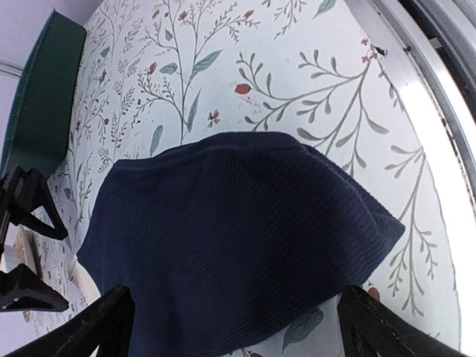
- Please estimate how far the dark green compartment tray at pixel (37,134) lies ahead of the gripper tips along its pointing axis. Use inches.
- 7.7 inches
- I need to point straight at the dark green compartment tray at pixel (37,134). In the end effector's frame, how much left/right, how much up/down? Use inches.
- 10.3 inches to the left / 0.9 inches up
